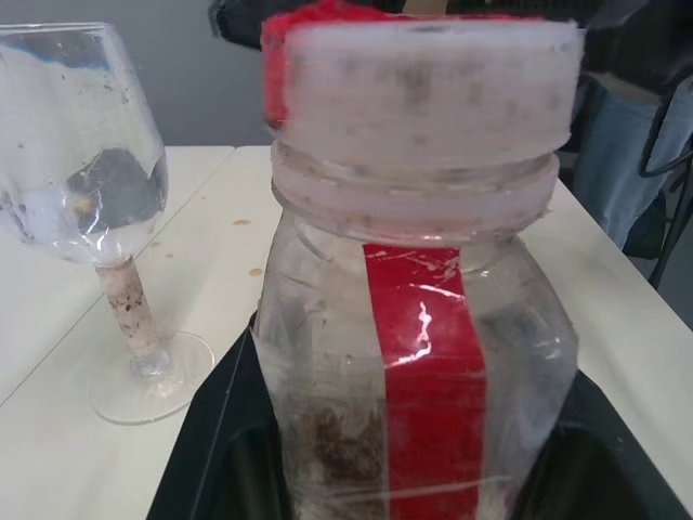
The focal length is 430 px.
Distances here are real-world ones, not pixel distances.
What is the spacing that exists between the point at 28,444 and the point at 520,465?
271 mm

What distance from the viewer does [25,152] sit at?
0.505 feet

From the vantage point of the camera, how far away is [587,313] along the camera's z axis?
32.1 cm

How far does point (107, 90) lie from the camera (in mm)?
162

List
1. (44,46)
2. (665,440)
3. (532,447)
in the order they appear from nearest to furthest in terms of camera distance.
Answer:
(532,447) < (44,46) < (665,440)

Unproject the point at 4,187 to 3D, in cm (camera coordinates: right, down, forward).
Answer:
(-12.9, -2.7, 15.7)

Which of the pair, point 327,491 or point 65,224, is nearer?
point 327,491

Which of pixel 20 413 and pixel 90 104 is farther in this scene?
pixel 20 413

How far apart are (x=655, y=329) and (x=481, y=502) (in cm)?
31.3

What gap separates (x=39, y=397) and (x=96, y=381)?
3.2 centimetres

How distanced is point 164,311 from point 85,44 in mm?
216

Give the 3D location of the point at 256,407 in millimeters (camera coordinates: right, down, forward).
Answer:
(-13, 21, 61)

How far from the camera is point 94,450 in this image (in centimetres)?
22.6

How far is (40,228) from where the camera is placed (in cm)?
17.0

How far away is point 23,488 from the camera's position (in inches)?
8.25

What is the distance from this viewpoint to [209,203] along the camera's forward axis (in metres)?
0.488

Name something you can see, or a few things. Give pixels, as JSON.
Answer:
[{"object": "red label strip", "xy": [425, 368]}]

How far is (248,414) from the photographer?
6.0 centimetres
